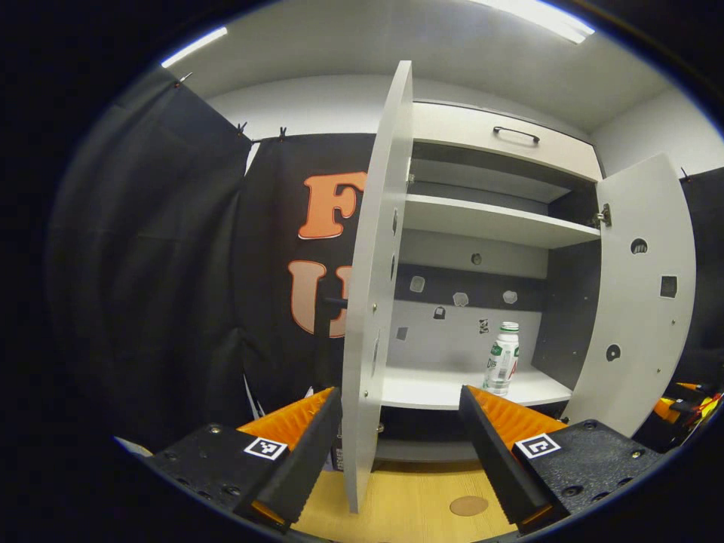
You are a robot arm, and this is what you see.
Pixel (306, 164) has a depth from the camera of 101.6 centimeters.
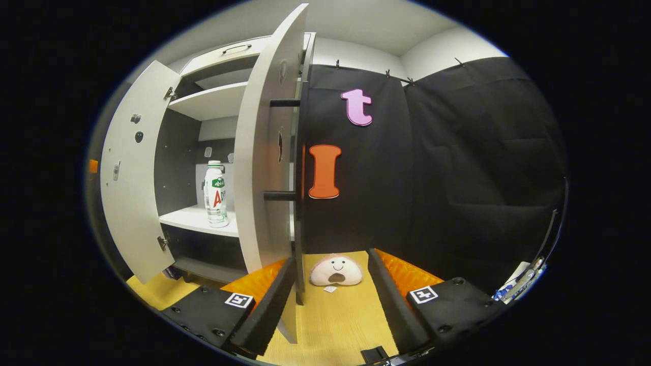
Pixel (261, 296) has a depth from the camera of 7.3 centimeters.
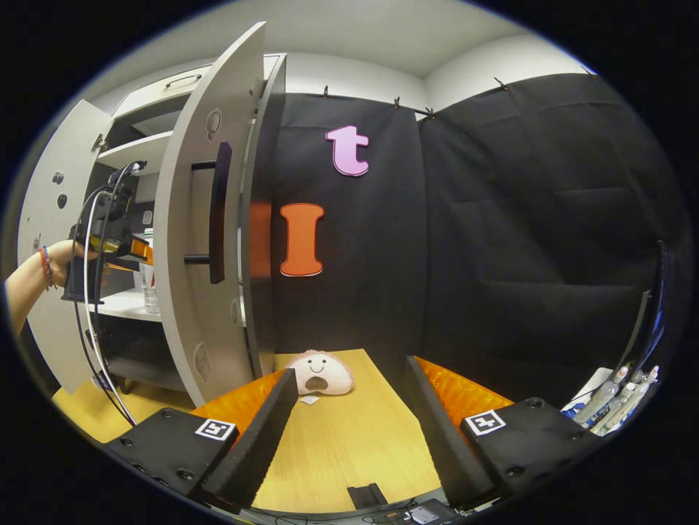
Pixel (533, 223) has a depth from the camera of 62.4 centimeters.
